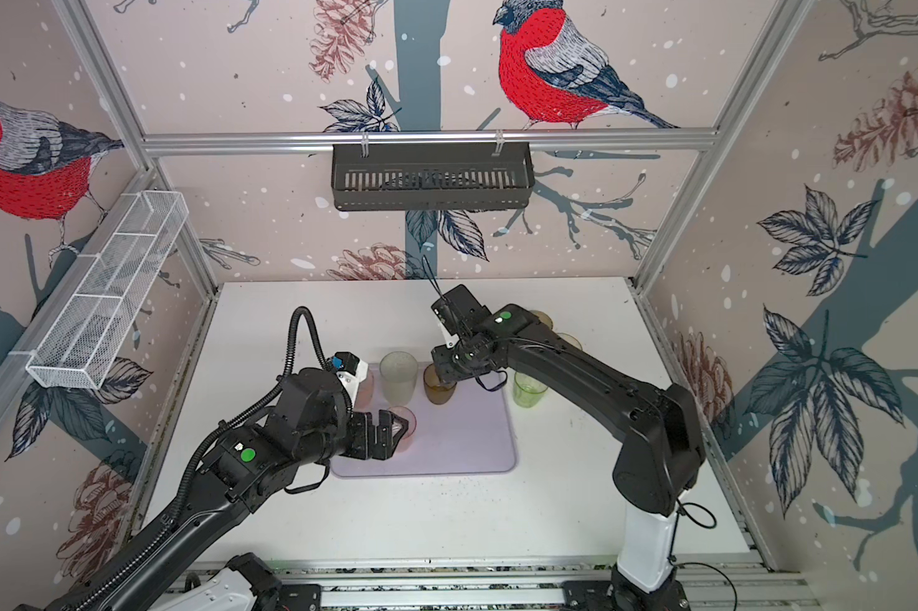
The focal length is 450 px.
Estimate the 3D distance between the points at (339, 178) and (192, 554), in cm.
73.1
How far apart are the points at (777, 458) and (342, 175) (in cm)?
98.5
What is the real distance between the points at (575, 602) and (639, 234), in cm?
86.7
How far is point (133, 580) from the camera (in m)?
0.417
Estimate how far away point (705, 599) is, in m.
0.765
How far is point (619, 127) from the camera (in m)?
0.944
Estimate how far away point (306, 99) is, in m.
0.904
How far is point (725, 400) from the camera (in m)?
0.948
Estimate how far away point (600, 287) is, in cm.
122.6
